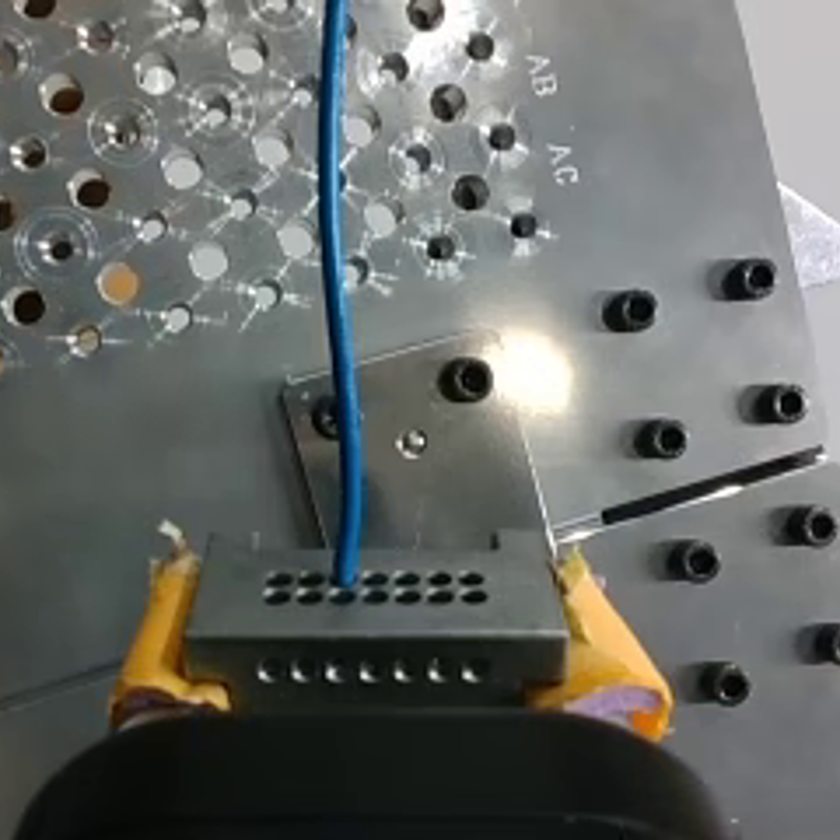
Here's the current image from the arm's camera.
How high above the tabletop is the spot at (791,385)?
Its height is 0 millimeters.
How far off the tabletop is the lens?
It's 232 millimeters up.
